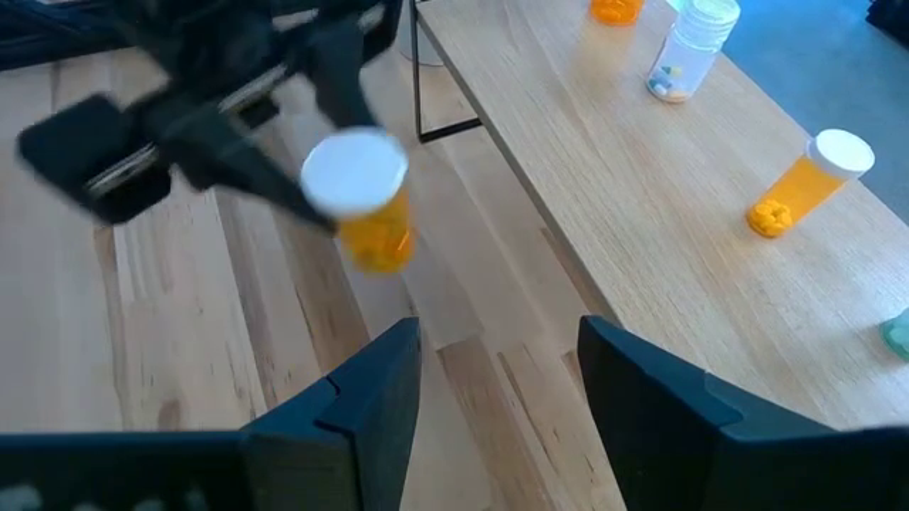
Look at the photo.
**Question:** If the robot grabbed the white-capped orange pill bottle at 838,158 when it meant to grab the white cap at 355,165, did it err to the left or right?
[a] left [b] right
**Answer:** b

**Question:** After a quarter turn clockwise, is the white cap at 355,165 above or below the white-capped orange pill bottle at 838,158?
[a] below [b] above
**Answer:** b

